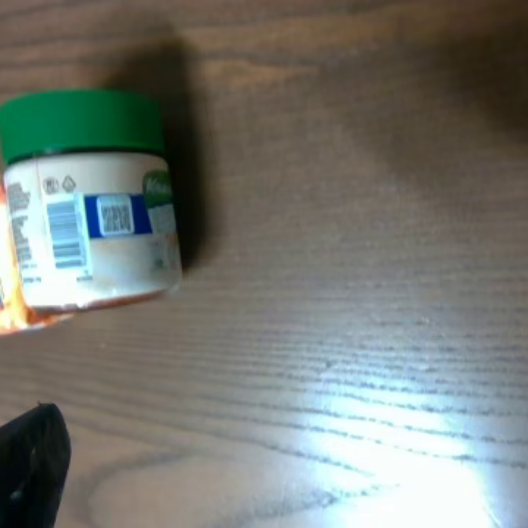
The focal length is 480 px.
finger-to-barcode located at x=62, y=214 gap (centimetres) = 13
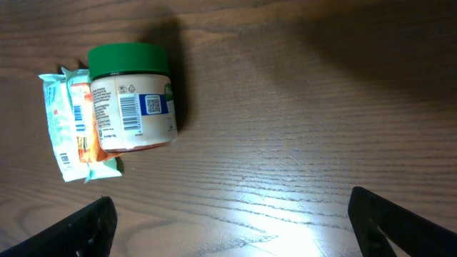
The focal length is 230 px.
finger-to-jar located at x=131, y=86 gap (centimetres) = 13
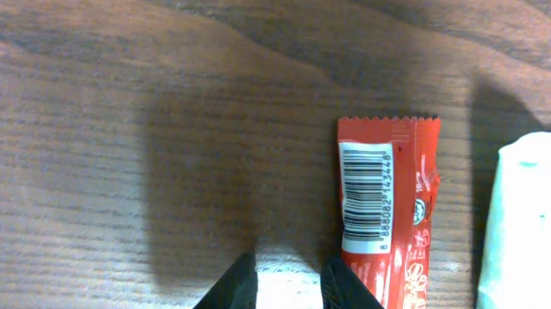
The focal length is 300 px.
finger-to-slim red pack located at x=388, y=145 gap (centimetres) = 5
